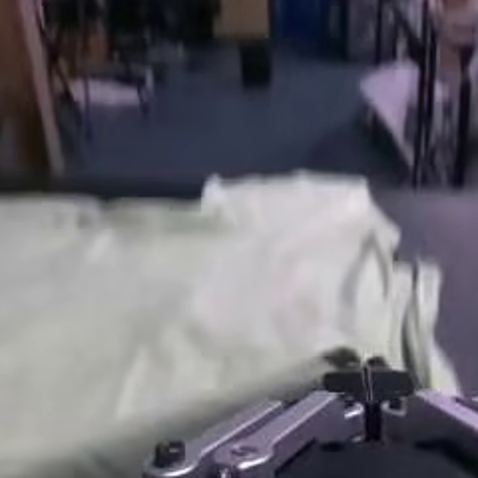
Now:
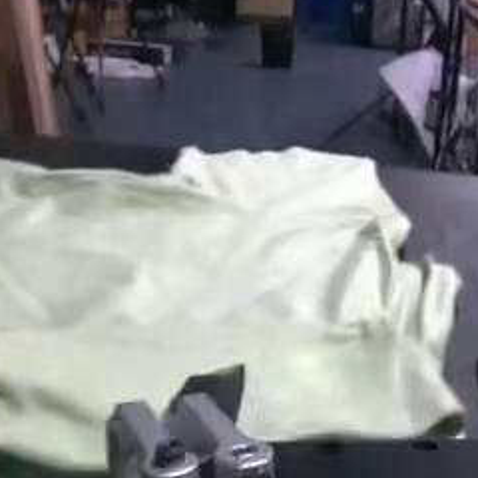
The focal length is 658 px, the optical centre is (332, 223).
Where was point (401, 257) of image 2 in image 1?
[395, 260]
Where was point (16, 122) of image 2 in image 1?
[32, 157]
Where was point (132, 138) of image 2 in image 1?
[121, 162]
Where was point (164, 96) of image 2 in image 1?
[149, 118]
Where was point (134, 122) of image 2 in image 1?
[122, 146]
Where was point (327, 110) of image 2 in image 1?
[309, 126]
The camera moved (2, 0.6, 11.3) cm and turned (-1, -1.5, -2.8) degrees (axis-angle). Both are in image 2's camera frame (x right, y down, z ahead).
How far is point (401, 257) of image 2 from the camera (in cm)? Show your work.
Match in image 1: (395, 260)
Lens distortion: small
Corrected for the turn = (395, 260) rotated by (1, 1.5, 2.8) degrees = (411, 252)
Shift in x = 411 - 401 = 10 px
Pixels from centre = 411 - 332 = 79 px
Depth = (focal length * move right - pixels from centre * move ahead) / shift = (658 * 2 - 79 * 11.3) / 10 = (1316 - 892.7) / 10 = 423.3 / 10 = 42.3 cm
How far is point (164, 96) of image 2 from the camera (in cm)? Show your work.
Match in image 1: (149, 118)
Lens distortion: small
Corrected for the turn = (149, 118) rotated by (1, 1.5, 2.8) degrees = (172, 99)
Shift in x = 172 - 164 = 8 px, too small to triangulate
Estimated depth ≈ 406.8 cm
